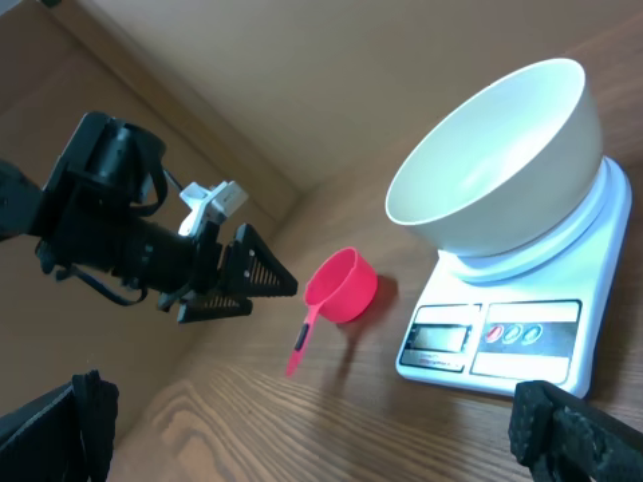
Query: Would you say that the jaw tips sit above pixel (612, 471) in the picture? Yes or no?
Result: Yes
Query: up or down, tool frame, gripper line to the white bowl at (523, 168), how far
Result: 0.4 centimetres up
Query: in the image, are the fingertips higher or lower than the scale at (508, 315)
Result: Lower
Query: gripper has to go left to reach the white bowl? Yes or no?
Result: No
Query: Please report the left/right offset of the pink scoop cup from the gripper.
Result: 1.1 centimetres right
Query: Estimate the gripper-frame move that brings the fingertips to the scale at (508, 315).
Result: 13.2 centimetres right, then 9.9 centimetres down, then 17.8 centimetres forward
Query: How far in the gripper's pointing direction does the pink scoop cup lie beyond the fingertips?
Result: About 34.5 centimetres
